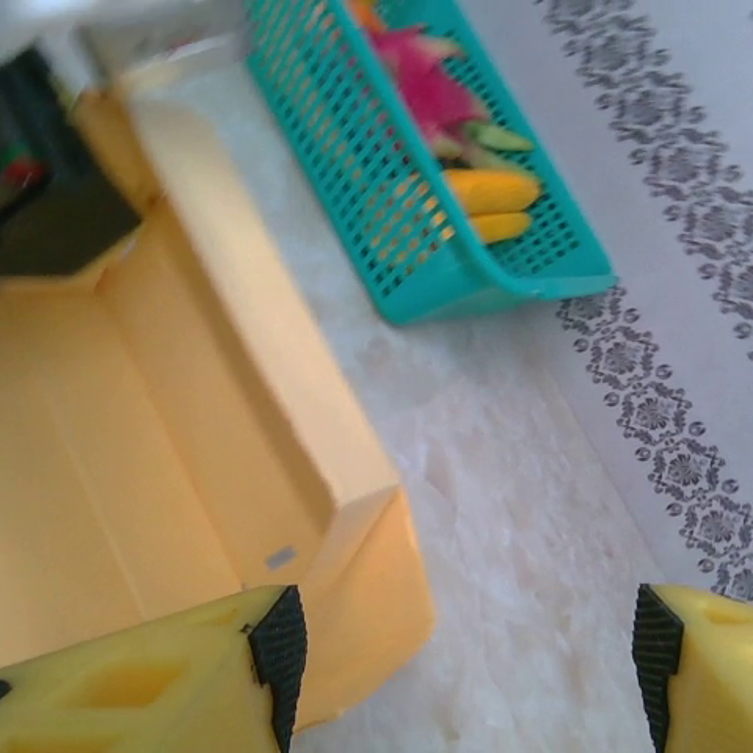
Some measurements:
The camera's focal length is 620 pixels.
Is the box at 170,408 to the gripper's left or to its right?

left

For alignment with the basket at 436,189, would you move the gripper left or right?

left

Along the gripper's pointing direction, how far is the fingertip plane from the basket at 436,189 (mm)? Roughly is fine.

298 mm

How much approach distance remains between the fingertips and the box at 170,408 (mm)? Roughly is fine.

146 mm

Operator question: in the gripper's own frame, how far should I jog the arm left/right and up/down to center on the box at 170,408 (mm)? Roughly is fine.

118 mm left / 42 mm down

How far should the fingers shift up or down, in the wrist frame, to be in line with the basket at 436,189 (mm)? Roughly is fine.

19 mm up

